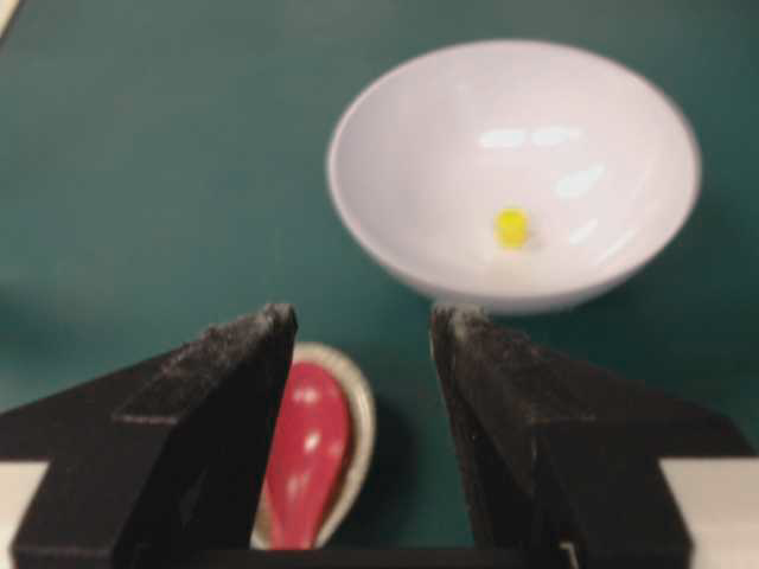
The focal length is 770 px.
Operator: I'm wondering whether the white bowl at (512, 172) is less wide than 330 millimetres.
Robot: Yep
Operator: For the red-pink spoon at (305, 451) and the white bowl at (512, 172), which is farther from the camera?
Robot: The white bowl
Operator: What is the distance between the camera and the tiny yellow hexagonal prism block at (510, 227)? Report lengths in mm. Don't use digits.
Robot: Three hundred fifty-eight millimetres
